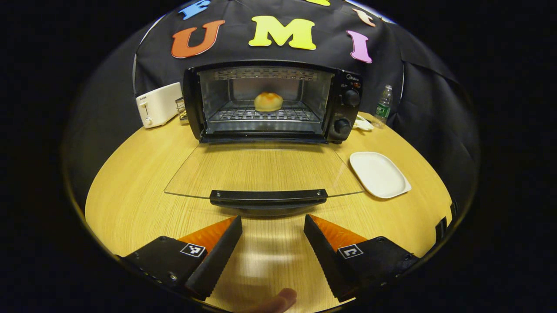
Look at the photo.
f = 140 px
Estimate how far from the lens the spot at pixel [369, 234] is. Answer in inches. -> 5.1 in.
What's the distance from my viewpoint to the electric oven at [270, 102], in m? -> 0.278 m.
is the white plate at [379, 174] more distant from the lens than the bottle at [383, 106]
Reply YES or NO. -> NO.
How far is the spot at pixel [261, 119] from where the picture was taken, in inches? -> 10.5 in.
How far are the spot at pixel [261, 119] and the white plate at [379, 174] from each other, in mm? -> 268 mm.
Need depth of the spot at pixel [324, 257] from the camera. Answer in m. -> 0.074 m.
